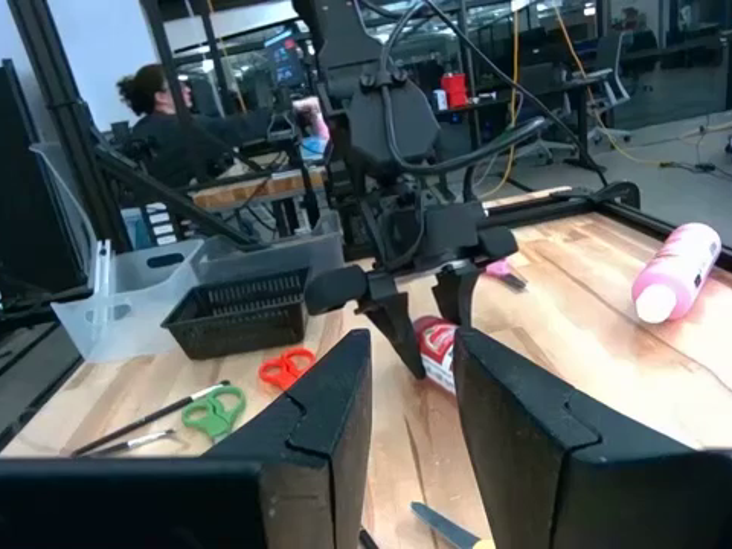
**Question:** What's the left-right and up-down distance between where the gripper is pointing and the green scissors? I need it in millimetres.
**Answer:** left: 158 / down: 213

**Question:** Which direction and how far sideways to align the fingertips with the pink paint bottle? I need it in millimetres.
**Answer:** right: 244

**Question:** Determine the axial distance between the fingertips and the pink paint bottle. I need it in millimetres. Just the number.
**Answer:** 297

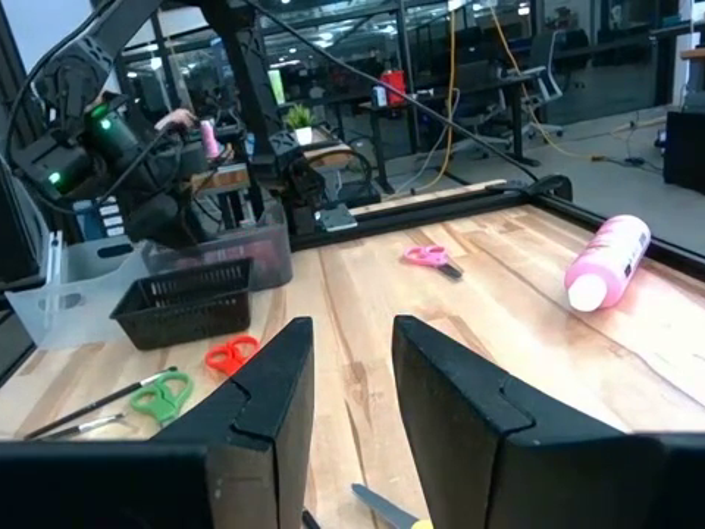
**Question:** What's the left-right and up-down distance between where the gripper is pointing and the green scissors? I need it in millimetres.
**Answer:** left: 158 / down: 214

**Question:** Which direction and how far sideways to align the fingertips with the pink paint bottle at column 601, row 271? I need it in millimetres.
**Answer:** right: 244

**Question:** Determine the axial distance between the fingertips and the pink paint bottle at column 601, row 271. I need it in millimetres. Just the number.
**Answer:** 297

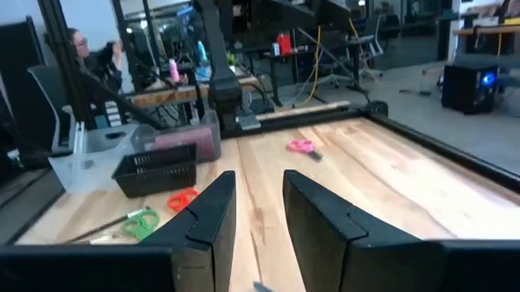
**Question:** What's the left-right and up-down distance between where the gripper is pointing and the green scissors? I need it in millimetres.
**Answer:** left: 159 / down: 220

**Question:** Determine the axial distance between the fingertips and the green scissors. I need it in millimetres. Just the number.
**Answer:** 252

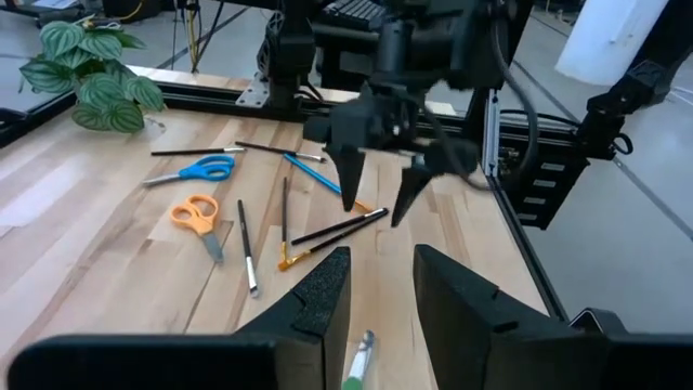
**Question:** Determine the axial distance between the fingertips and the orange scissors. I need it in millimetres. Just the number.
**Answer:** 281

